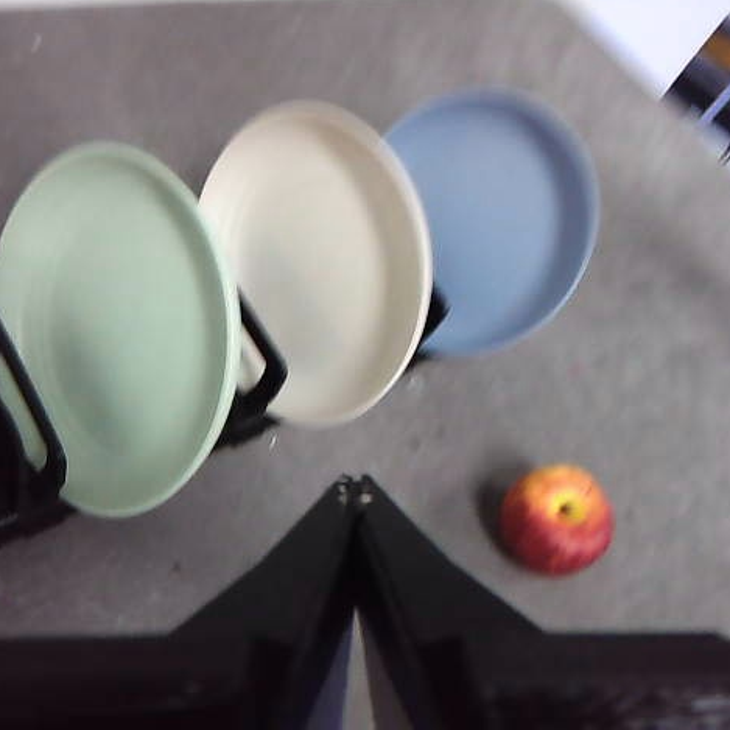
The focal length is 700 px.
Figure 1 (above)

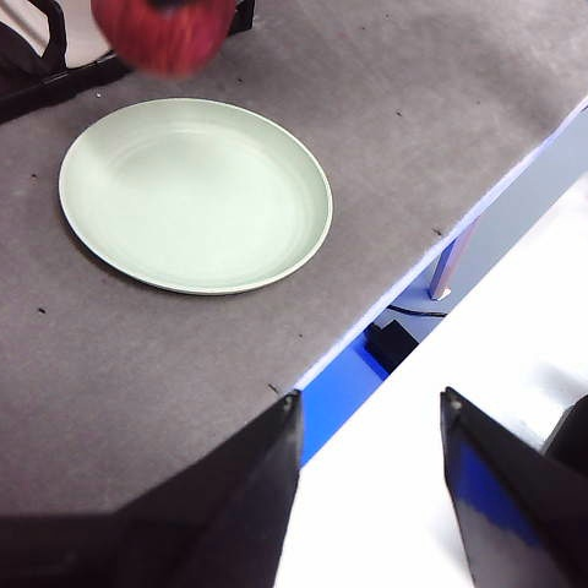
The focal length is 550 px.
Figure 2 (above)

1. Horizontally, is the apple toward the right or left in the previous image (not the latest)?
right
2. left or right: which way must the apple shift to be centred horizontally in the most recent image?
right
